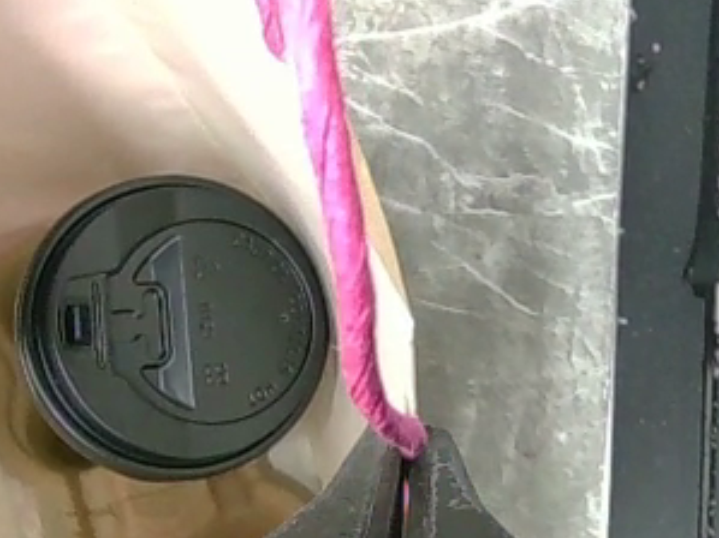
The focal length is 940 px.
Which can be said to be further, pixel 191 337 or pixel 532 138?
pixel 532 138

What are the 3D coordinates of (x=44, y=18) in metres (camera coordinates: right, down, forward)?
(-0.079, -0.063, 0.250)

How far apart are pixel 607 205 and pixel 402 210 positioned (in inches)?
3.35

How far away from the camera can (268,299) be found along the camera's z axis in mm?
270

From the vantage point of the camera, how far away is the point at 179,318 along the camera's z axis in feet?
0.869

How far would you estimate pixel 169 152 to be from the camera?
11.57 inches

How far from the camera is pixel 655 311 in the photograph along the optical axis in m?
0.359

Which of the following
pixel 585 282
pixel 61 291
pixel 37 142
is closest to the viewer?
pixel 61 291

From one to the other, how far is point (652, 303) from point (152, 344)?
19.7 cm

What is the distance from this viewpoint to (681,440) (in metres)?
0.347

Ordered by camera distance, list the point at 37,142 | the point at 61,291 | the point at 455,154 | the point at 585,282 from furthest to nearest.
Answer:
1. the point at 455,154
2. the point at 585,282
3. the point at 37,142
4. the point at 61,291

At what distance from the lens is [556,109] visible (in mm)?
387

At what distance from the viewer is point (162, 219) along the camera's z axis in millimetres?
267

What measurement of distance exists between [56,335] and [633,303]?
0.703 ft

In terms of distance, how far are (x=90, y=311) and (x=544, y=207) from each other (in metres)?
0.193

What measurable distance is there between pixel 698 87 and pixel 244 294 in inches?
8.30

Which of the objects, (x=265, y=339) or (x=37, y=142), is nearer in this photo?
(x=265, y=339)

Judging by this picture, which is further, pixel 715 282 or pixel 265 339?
pixel 715 282

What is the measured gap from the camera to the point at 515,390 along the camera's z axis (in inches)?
14.56

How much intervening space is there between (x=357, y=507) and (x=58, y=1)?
0.604ft

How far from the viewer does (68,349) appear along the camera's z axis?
261 mm

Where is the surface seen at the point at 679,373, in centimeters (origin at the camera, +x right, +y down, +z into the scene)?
(12.4, 4.0, 35.2)

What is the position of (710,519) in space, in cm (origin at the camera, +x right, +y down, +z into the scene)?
(13.2, 9.4, 33.7)
